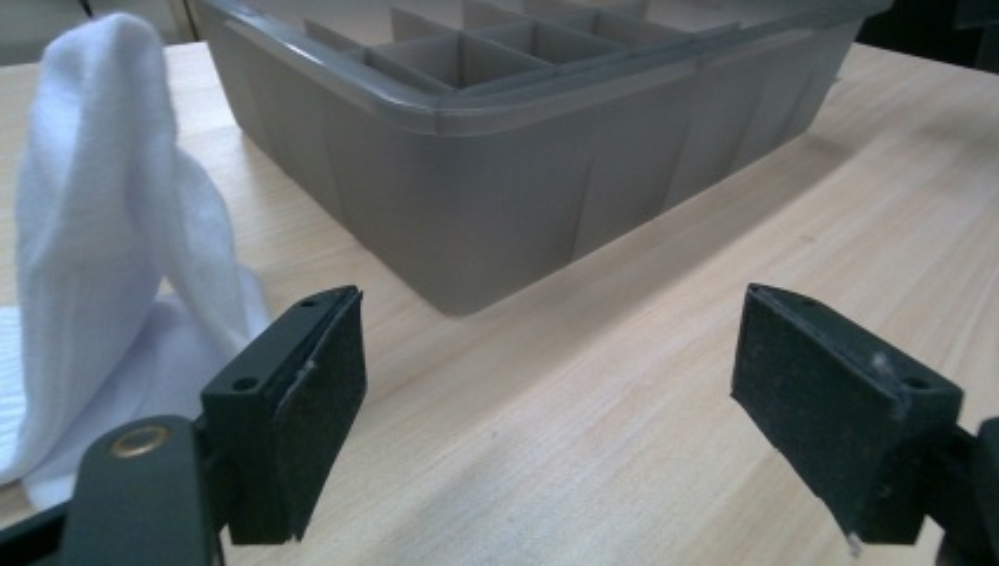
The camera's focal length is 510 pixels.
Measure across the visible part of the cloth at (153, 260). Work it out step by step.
Actual span: about 4.9 cm
Opposite edges: (17, 260), (234, 260)
Apparent span = 234 - 17 = 217 px
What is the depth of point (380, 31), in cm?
32.7
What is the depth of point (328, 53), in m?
0.16
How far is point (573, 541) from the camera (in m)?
0.13
